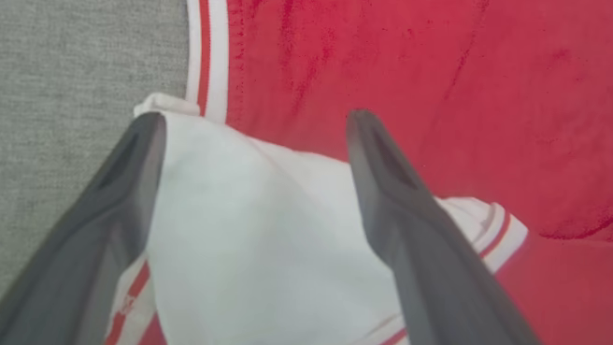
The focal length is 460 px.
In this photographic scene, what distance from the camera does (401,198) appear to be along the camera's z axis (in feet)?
0.270

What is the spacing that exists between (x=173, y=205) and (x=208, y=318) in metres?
0.036

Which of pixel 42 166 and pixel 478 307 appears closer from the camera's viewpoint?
pixel 478 307

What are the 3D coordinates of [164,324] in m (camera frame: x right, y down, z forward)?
(-0.043, 0.046, 0.145)

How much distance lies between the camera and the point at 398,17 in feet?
0.635

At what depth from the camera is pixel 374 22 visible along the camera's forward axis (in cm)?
19.0

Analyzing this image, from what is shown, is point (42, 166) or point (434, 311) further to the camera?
point (42, 166)

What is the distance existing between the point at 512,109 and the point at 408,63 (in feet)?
0.203

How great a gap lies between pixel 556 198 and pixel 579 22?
9.9 centimetres

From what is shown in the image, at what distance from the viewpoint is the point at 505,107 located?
21.7 cm

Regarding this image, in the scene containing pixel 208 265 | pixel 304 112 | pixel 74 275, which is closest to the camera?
pixel 74 275

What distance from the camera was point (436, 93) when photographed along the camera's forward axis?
0.195 metres

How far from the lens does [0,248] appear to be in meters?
0.139

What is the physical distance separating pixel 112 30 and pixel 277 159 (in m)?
0.077

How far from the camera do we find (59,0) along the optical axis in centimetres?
15.1

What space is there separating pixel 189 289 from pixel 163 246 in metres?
0.015

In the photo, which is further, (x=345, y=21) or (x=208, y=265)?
(x=345, y=21)

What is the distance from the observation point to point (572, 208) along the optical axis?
22.6 cm

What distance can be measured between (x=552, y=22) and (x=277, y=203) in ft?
0.606

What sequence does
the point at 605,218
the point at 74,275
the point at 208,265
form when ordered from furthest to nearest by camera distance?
the point at 605,218 → the point at 208,265 → the point at 74,275

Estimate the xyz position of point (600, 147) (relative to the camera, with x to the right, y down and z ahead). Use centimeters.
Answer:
(14.6, -1.3, 23.7)

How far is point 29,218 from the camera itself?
0.142 meters

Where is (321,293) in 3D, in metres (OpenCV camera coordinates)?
(0.005, 0.037, 0.155)
